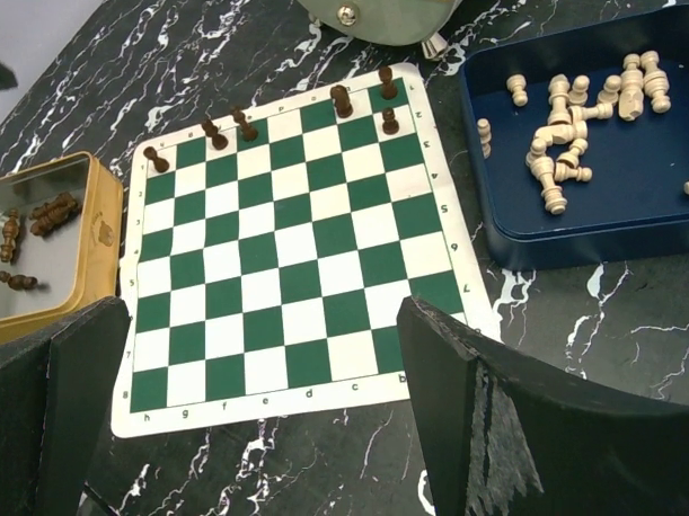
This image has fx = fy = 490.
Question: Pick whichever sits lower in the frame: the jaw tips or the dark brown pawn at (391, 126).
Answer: the jaw tips

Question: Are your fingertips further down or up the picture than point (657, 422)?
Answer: up

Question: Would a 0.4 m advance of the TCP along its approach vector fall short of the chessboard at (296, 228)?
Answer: no

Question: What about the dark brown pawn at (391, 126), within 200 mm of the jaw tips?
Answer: no

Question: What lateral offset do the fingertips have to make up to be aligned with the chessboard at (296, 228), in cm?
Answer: 2.1 cm to the right

